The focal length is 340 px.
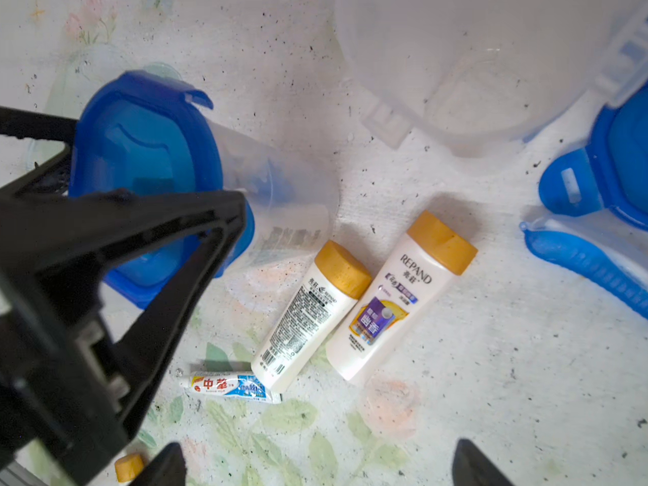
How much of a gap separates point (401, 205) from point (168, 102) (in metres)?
0.163

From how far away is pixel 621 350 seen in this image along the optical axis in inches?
7.78

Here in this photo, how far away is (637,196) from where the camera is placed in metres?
0.186

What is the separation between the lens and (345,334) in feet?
0.791

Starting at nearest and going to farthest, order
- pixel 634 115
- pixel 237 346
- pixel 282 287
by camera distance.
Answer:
1. pixel 634 115
2. pixel 282 287
3. pixel 237 346

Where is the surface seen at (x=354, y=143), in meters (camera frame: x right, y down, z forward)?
(0.022, -0.067, 0.255)

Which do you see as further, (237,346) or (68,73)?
(68,73)

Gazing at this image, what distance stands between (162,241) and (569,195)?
8.51 inches

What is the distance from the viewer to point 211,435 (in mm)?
333

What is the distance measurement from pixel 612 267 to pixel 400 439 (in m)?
0.174

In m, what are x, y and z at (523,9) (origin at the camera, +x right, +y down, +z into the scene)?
(0.116, -0.126, 0.209)

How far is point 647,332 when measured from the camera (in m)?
0.193

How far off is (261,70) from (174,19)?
0.354ft

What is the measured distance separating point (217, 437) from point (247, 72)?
0.317m

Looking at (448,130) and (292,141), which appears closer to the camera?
(448,130)

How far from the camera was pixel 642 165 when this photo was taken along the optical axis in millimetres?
185

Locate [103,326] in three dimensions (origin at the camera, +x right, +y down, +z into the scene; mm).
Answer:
(-56, 20, 84)

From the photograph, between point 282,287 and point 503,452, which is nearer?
point 503,452

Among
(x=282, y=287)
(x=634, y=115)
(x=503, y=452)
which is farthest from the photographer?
(x=282, y=287)

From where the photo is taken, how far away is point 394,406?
25.5 centimetres

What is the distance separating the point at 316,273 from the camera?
24.8cm

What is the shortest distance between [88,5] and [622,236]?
0.499 metres

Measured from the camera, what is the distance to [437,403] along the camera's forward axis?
24.2 centimetres
